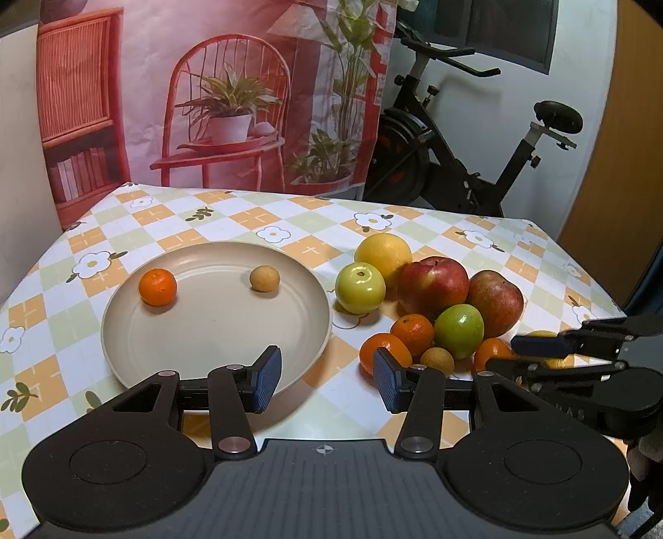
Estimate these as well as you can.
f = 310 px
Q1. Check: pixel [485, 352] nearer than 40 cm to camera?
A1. yes

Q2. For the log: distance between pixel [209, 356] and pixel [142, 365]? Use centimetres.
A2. About 5.6 cm, straight-line.

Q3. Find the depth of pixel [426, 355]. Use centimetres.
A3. Estimated at 23.5 cm.

